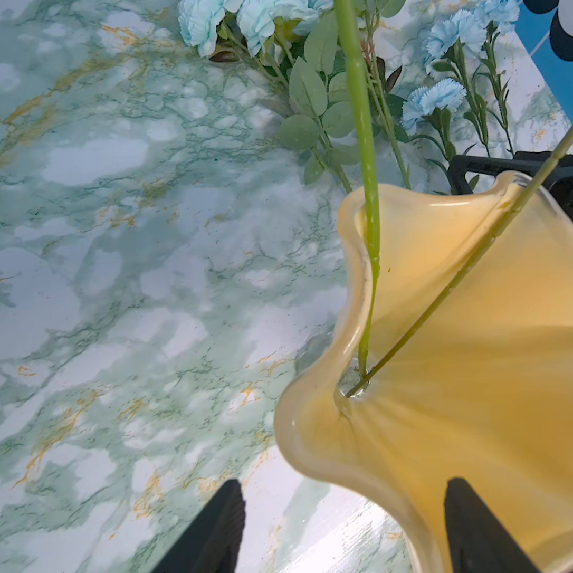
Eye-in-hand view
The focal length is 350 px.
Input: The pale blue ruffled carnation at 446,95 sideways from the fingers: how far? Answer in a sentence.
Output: Laterally, the pale blue ruffled carnation at 446,95 lies away from the gripper tips by 113 millimetres right.
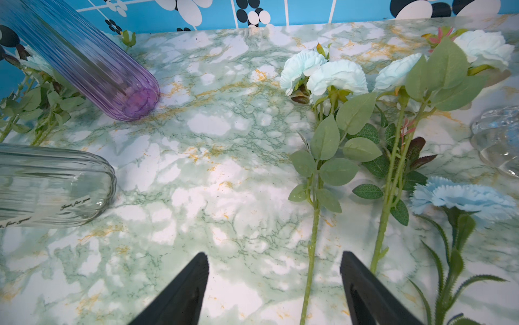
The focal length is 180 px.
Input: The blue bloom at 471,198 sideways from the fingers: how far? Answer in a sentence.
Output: Laterally, the blue bloom at 471,198 lies away from the gripper tips by 176 millimetres right.
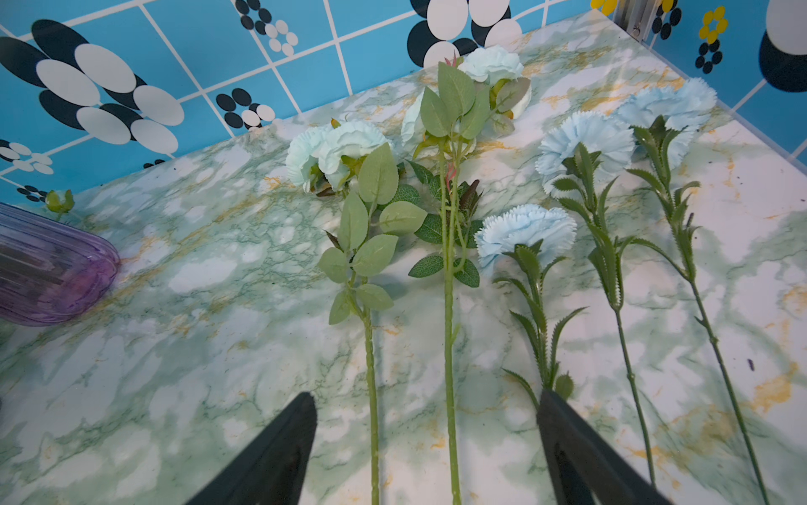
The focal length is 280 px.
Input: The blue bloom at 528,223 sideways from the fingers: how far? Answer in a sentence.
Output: Laterally, the blue bloom at 528,223 lies away from the gripper tips by 73 millimetres right.
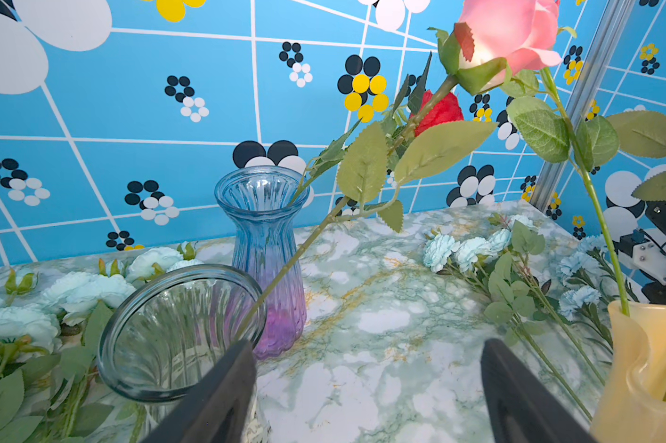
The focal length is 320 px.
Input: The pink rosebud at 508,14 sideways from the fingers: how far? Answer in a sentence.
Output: Laterally, the pink rosebud at 508,14 lies away from the gripper tips by 73 millimetres right.
